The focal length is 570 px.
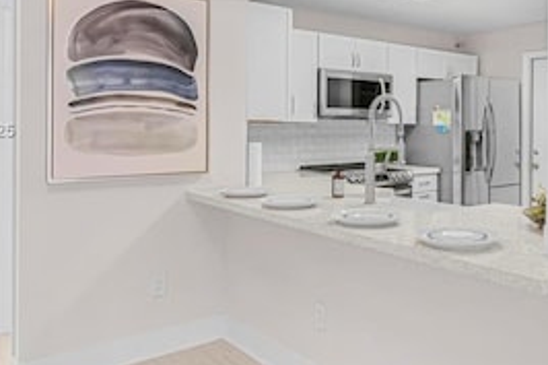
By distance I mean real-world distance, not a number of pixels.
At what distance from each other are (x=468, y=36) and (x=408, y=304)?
14.6 ft

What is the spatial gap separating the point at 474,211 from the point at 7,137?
3.00 meters

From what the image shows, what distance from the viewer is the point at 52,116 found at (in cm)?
327

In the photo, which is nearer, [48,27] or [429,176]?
[48,27]

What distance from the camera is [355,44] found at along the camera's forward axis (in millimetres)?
4870

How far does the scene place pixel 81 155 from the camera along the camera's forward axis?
3337 millimetres

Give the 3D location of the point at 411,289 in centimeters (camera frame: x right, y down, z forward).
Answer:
(57, 44, 231)

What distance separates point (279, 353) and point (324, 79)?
7.54 feet

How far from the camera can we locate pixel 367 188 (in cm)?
283

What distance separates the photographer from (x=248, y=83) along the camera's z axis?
3960 millimetres

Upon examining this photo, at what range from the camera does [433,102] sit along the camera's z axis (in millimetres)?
5261

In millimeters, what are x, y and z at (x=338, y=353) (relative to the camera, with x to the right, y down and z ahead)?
(330, 798, 2775)

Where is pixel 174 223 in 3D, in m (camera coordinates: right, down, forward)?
(-0.55, 0.23, 3.69)

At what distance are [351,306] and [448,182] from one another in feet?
9.05

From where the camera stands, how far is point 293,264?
312 cm

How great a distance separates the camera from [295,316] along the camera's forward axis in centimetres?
312

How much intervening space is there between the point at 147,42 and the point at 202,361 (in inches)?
72.3

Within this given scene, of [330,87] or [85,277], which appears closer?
[85,277]

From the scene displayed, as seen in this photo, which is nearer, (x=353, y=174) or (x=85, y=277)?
(x=85, y=277)

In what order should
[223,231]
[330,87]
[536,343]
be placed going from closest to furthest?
[536,343] → [223,231] → [330,87]

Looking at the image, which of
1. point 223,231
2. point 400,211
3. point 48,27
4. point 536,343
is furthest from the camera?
point 223,231

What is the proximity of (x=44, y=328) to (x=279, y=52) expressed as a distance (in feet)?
7.54

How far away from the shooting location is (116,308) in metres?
3.57
